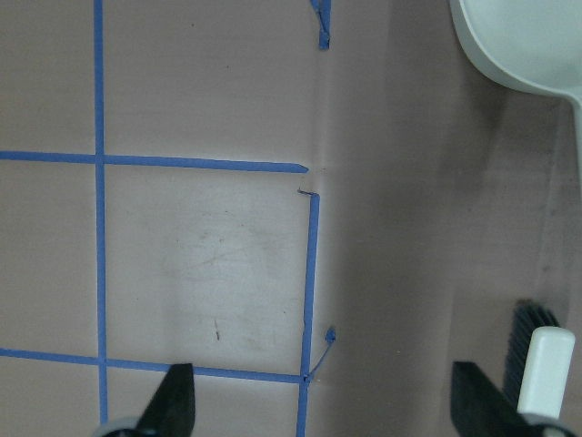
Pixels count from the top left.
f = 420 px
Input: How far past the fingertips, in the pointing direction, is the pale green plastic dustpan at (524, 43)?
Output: Roughly 278 millimetres
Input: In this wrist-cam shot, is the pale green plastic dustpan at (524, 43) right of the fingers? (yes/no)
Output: Yes
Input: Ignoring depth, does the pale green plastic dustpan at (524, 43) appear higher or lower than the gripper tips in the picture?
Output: Higher
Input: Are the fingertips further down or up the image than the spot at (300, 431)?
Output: Up
